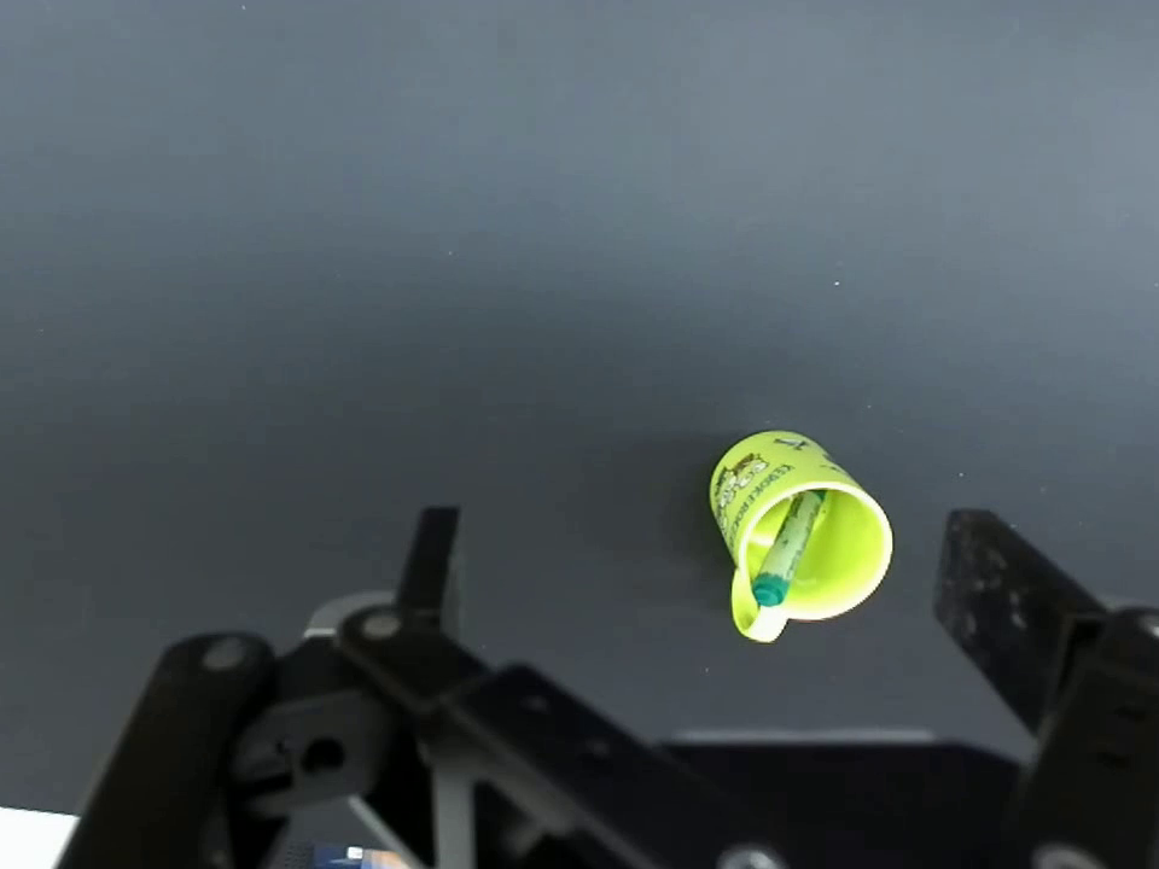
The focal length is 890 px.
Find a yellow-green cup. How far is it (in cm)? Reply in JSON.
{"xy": [774, 466], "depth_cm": 52.4}
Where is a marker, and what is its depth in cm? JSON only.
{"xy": [780, 563], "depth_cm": 50.4}
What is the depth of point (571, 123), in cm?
51.8
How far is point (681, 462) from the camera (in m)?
0.586
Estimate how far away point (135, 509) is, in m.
0.591
